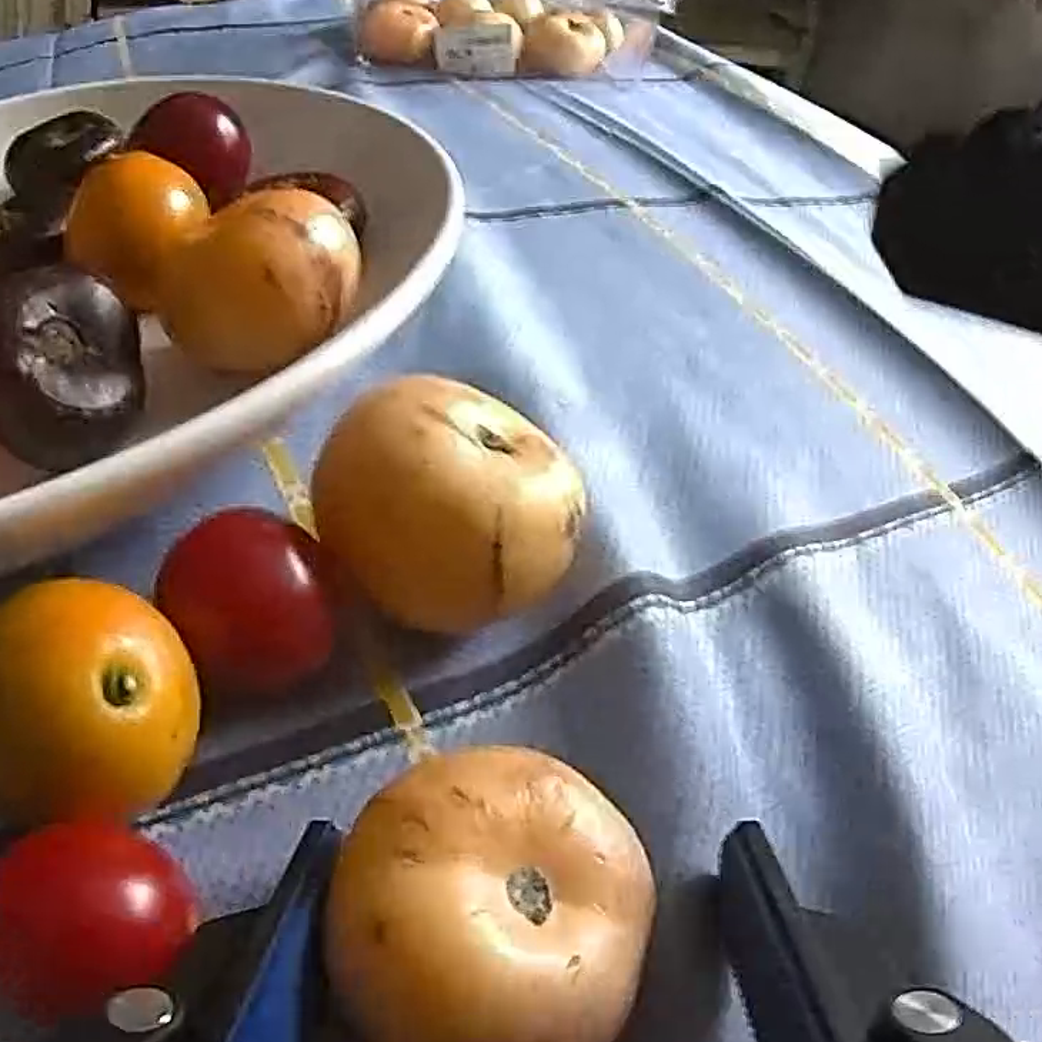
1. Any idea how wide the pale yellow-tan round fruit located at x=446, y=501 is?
4.4 cm
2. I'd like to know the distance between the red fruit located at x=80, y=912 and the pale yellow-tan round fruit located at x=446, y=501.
7.9 cm
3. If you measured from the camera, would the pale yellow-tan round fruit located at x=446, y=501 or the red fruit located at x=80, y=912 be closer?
the red fruit
